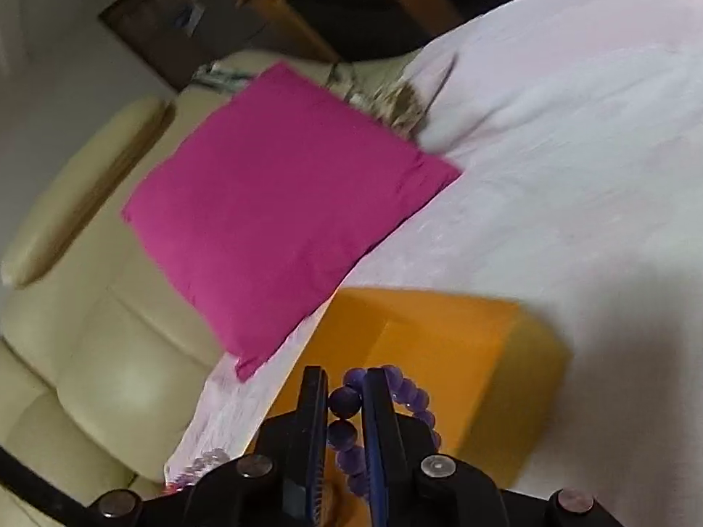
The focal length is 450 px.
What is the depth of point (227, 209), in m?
0.579
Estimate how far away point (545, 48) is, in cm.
48.1
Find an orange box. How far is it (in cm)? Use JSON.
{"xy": [474, 362], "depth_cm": 29.7}
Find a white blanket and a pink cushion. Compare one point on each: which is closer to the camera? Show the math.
White blanket: at (687, 175), depth ≈ 24.9 cm
Pink cushion: at (264, 208), depth ≈ 56.5 cm
Comparison: 24.9 < 56.5
Closer to the camera: white blanket
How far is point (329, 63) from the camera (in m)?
1.081
